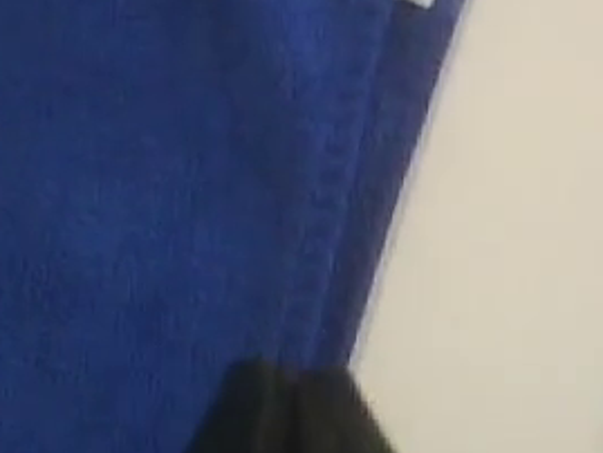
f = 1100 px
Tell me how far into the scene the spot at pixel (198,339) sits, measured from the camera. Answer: 0.190 m
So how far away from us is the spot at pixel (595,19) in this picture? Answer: 0.189 m
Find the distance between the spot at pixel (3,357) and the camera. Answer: 0.196 m
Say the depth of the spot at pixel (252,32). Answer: 0.189 m
